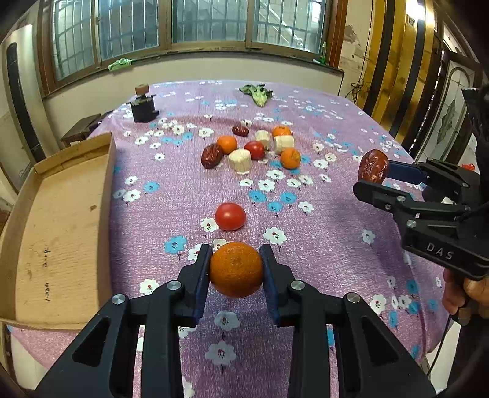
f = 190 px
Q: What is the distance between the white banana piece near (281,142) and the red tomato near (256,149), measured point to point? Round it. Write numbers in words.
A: Four centimetres.
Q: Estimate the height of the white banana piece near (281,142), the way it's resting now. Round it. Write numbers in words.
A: Three centimetres.
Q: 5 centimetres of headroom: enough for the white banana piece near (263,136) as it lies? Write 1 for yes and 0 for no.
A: 1
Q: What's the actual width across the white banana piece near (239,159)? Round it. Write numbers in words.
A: Three centimetres.
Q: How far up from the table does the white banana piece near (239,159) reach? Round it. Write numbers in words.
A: Two centimetres.
